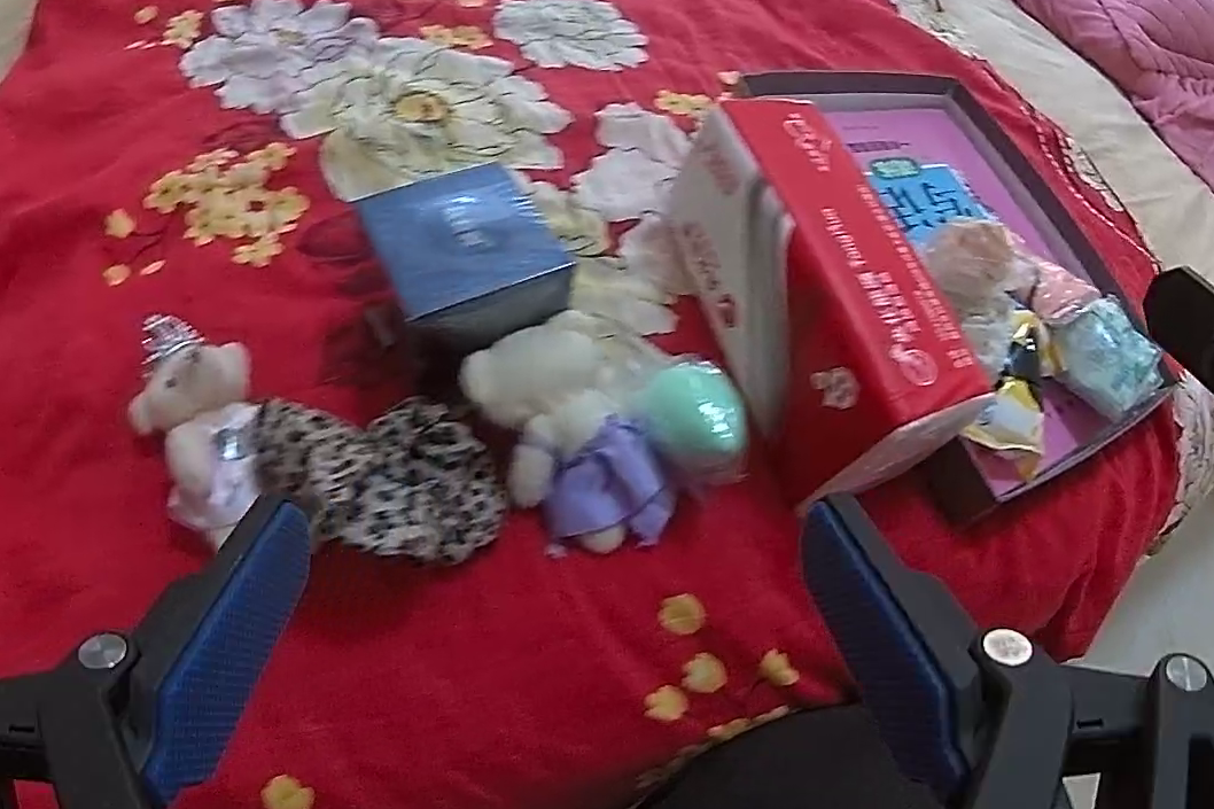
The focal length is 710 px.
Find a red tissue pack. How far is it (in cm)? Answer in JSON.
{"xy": [809, 289], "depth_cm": 27.4}
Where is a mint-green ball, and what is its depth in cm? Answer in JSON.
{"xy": [697, 421], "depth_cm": 27.2}
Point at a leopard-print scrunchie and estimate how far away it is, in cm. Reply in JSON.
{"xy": [390, 473], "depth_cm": 25.0}
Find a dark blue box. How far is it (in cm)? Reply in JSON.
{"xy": [465, 255], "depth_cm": 28.5}
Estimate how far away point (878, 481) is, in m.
0.30
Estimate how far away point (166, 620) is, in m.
0.08
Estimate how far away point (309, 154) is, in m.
0.38
